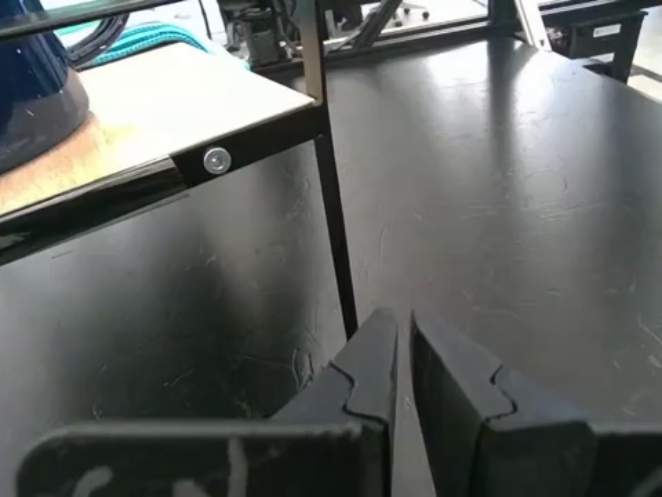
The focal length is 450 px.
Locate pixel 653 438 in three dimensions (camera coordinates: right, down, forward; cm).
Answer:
(2.5, 1.5, 3.2)

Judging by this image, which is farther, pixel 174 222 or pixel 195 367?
pixel 174 222

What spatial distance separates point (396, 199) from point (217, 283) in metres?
0.148

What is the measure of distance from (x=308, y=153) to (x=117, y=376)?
264mm

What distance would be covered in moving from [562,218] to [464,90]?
26.5 centimetres

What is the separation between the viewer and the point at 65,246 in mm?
377

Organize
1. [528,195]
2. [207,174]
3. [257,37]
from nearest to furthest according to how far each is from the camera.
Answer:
[207,174]
[528,195]
[257,37]

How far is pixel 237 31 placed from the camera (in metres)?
0.661

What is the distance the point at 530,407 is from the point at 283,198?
1.090 ft

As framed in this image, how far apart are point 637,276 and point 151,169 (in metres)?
0.256

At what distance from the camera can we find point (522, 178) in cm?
34.0

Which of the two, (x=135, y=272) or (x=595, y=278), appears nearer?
(x=595, y=278)

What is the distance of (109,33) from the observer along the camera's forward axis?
224 millimetres

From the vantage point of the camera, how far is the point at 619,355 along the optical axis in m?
0.205

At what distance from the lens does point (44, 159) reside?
0.133 m

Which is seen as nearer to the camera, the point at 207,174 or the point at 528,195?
the point at 207,174

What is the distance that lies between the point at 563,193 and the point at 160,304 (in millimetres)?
292

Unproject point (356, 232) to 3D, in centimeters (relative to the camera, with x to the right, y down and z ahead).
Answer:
(1.9, -1.1, 32.2)

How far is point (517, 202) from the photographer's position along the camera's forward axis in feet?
1.043

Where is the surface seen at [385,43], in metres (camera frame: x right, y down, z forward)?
(0.083, -0.307, 0.665)

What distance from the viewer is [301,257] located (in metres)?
0.311

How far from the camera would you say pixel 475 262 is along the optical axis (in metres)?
0.276

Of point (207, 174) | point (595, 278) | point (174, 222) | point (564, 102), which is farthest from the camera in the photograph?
point (564, 102)
